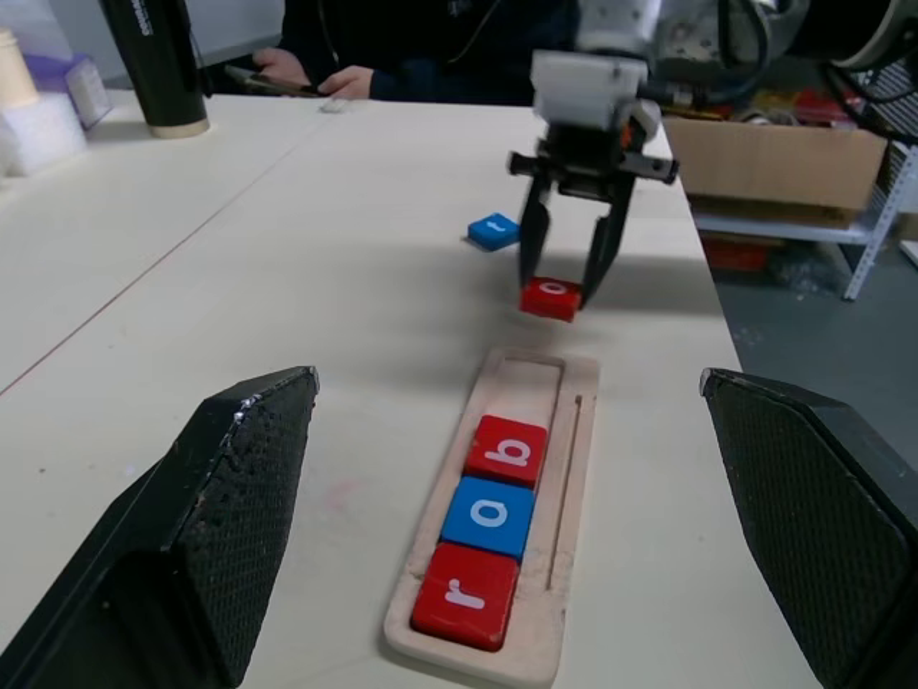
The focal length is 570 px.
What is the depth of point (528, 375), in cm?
31.0
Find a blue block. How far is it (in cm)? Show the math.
Pixel: (489, 516)
Opposite edges: (450, 505), (528, 525)
Size in pixels = sqrt((528 - 450)^2 + (525 - 505)^2) = 81 px
True size: about 3.3 cm
Depth = focal length * true size / size in pixels = 570 * 3.3 / 81 = 23.2 cm
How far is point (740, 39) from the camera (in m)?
0.280
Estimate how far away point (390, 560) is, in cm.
22.1
